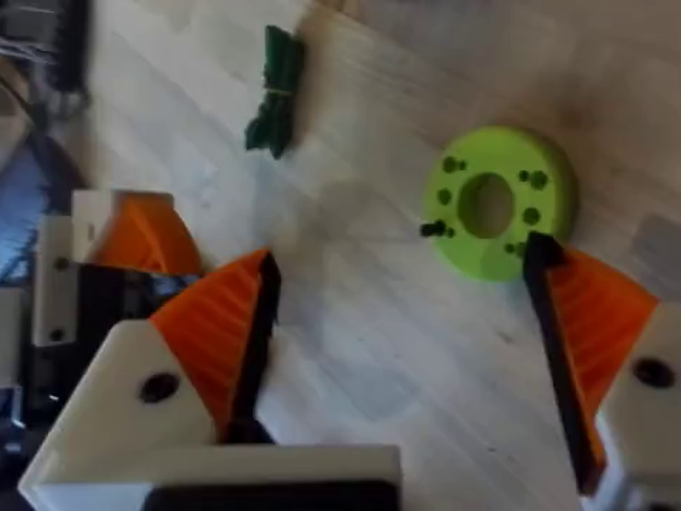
What's the distance from my viewpoint to the dark green vegetable near 274,92?
1) 28.1 centimetres 2) 43.0 centimetres
-> 2)
How far back from the lens is the green disc near 498,199?
1) 43.9 centimetres 2) 21.4 centimetres 3) 30.7 centimetres
-> 3)
How far is the point at 172,100 beyond the point at 483,354 as seen from the camera?
1) 27.8 centimetres 2) 50.6 centimetres
-> 1)
What's the distance from my viewpoint to the small black screw near 434,226?
1) 46.0 centimetres 2) 31.7 centimetres 3) 66.5 centimetres
-> 2)
Farther one, the point at 348,303 or the point at 561,80?
1) the point at 561,80 2) the point at 348,303
-> 2)
Depth comparison between the point at 654,98 and the point at 314,249: which is farther?
1) the point at 314,249 2) the point at 654,98
-> 1)
The point at 475,102 closer than 10 centimetres to the lens?
1) Yes 2) No
-> 2)
Find the distance between the dark green vegetable near 274,92 and the small black screw near 434,226.
1) 11.1 centimetres 2) 19.6 centimetres
-> 2)
